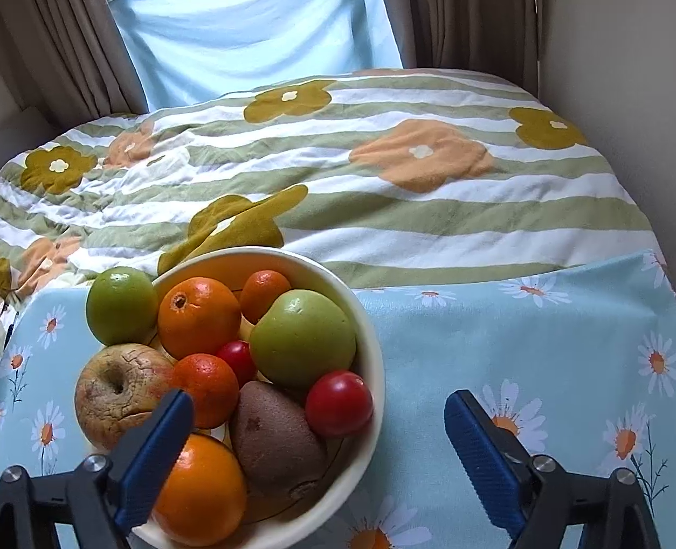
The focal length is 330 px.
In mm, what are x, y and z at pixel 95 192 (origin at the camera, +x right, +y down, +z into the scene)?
(-746, -279, 808)

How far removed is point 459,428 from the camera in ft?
0.32

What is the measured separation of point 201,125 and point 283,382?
0.94 metres

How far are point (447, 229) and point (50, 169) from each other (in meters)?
1.25

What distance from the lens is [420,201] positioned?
0.55 meters

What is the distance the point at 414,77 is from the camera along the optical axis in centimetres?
85.8

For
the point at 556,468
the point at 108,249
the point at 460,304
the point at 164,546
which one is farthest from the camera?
the point at 108,249

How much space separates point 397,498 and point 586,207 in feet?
1.86

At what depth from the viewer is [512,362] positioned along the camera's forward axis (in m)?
0.18

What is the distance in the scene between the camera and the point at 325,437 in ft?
0.47

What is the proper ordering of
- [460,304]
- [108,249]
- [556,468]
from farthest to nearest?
[108,249] → [460,304] → [556,468]

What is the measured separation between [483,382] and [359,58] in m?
1.39

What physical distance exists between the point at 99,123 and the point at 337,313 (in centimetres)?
150.3

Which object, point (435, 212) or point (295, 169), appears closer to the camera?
point (435, 212)

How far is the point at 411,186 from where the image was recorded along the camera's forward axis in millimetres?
558

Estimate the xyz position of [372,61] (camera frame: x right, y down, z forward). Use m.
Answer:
(0.159, -0.905, 1.184)

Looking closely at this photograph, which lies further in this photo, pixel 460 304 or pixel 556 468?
pixel 460 304

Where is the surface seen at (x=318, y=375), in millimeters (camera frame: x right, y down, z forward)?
(-9, 50, 159)

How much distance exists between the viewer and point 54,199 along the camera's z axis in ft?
2.52

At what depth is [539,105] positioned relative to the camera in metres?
0.75

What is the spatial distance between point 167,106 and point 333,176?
3.951 ft

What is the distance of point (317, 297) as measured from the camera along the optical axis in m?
0.17

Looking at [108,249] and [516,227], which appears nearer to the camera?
[516,227]
